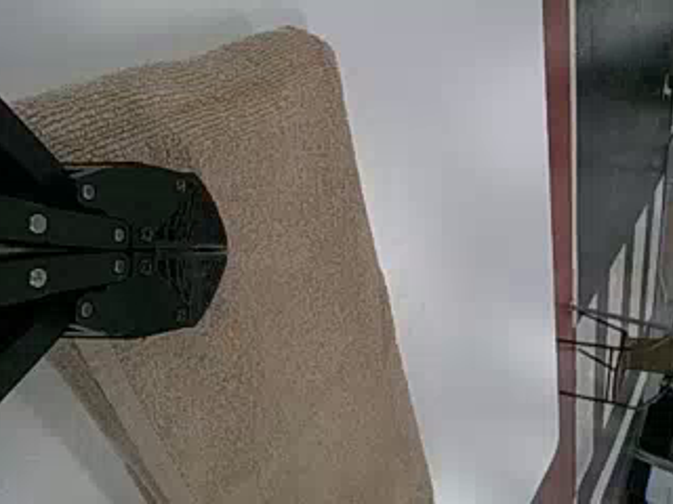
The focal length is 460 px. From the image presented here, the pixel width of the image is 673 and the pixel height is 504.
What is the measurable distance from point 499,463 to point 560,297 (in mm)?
2879

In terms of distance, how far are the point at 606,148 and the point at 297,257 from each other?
152.05 inches

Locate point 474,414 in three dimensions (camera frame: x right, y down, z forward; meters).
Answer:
(0.150, 0.178, 0.484)

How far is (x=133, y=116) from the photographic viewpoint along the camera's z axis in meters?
0.179

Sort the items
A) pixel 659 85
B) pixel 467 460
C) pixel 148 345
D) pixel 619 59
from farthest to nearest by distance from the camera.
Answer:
pixel 659 85 → pixel 619 59 → pixel 467 460 → pixel 148 345

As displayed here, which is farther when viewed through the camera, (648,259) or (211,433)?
(648,259)

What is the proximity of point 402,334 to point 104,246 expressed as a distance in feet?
0.863

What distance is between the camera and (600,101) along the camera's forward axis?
10.312 feet

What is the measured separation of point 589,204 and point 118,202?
3.722 meters

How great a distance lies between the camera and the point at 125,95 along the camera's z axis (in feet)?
0.582

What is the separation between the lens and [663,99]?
15.159 feet

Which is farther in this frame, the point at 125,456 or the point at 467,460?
the point at 467,460

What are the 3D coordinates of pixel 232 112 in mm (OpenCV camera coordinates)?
(-45, -62, 205)

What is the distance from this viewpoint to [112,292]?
14.6 centimetres

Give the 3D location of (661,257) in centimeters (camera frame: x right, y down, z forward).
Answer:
(425.3, 7.0, 555.9)

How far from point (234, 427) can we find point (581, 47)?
3.285 meters

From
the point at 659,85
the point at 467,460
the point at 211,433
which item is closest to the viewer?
the point at 211,433

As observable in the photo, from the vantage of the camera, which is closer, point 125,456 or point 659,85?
point 125,456

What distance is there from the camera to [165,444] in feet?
0.711

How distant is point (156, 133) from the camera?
18.5 centimetres

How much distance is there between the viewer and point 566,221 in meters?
2.962

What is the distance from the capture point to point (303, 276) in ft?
0.839

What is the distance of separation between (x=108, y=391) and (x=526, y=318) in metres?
0.485
